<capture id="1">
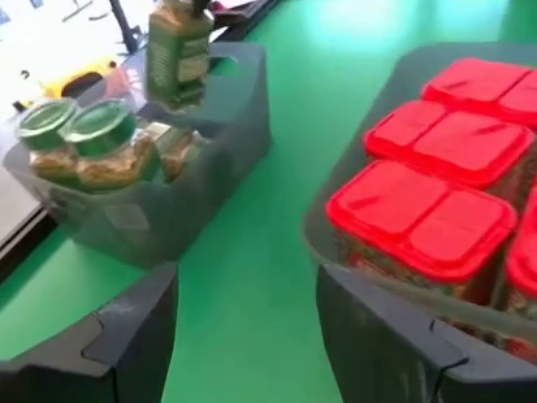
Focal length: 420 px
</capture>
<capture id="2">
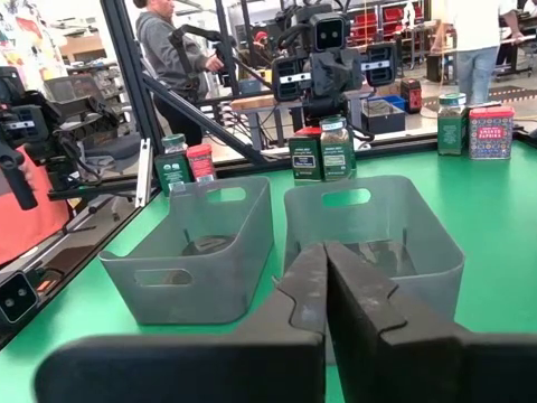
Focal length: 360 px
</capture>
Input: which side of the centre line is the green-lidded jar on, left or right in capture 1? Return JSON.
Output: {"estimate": "left"}
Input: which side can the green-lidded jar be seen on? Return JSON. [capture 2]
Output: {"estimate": "right"}
